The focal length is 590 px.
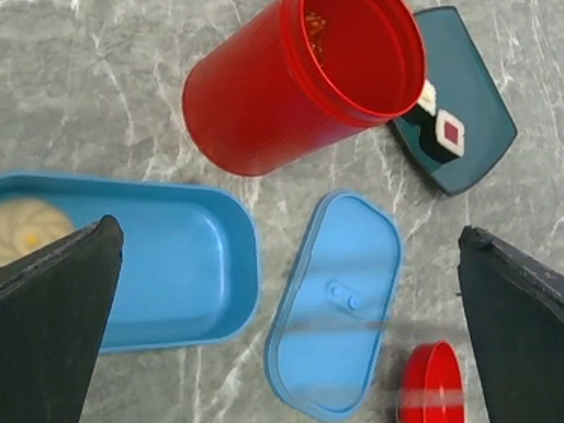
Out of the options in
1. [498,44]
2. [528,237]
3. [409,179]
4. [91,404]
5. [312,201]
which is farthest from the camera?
[498,44]

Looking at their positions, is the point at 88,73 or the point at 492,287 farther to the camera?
the point at 88,73

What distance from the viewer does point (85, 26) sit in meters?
0.42

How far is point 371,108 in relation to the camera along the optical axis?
41.5 centimetres

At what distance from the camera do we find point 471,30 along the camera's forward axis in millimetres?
702

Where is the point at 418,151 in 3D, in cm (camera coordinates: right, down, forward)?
(13.3, -5.9, 57.0)

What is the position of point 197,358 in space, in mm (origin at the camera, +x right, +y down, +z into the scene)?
(-58, 102, 423)

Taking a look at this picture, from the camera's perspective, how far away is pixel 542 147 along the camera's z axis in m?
0.74

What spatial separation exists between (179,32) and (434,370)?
0.35 metres

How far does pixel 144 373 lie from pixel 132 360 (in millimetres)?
12

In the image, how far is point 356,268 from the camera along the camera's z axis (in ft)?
1.68

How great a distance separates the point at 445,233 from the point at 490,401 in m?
0.49

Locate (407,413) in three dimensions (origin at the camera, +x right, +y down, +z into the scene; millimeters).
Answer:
(97, 154, 460)

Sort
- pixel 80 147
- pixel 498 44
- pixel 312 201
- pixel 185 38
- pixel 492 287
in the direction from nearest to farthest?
pixel 492 287
pixel 80 147
pixel 185 38
pixel 312 201
pixel 498 44

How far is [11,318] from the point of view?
10.0cm

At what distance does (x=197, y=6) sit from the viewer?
47.8 cm

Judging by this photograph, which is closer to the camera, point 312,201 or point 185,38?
point 185,38

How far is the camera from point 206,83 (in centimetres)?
42.4

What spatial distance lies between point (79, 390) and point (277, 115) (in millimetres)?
269

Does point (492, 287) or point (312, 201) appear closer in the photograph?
point (492, 287)

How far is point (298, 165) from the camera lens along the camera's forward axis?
1.663 ft

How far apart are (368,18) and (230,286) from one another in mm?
216

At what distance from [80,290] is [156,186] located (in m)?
0.27
